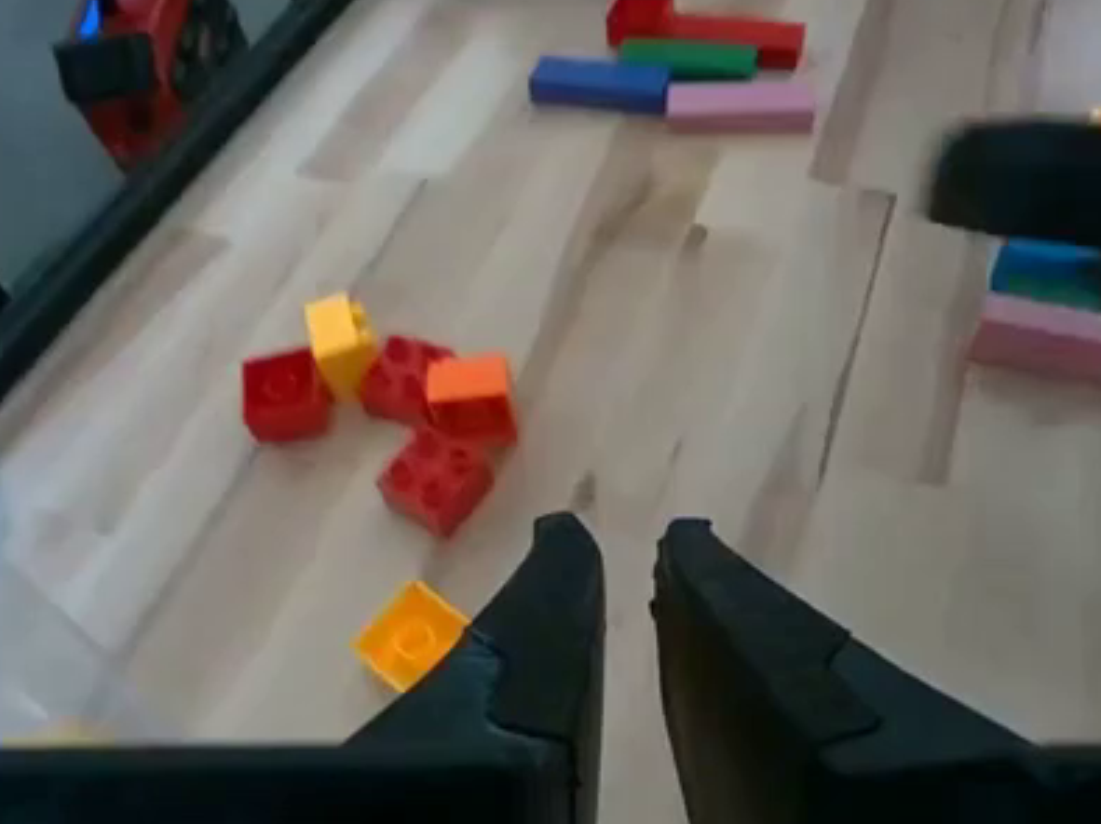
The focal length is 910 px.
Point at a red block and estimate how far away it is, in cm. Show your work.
Position in the image: (437, 479)
Edge pixels: (400, 453), (475, 506)
Apparent span = √((475 − 400)² + (506 − 453)²) = 92 px
True span ≈ 3.6 cm
Distance = focal length × true span / apparent span = 910 × 3.6 / 92 = 35.6 cm
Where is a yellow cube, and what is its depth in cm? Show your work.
Position in the image: (336, 322)
Edge pixels: (328, 297), (356, 390)
Apparent span = √((356 − 328)² + (390 − 297)²) = 97 px
True span ≈ 4.2 cm
Distance = focal length × true span / apparent span = 910 × 4.2 / 97 = 39.4 cm
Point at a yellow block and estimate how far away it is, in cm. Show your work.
Position in the image: (412, 632)
Edge pixels: (378, 671), (443, 601)
Apparent span = √((443 − 378)² + (671 − 601)²) = 96 px
True span ≈ 3.1 cm
Distance = focal length × true span / apparent span = 910 × 3.1 / 96 = 29.4 cm
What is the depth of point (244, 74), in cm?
52.8
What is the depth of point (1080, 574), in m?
0.310
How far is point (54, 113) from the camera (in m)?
2.064
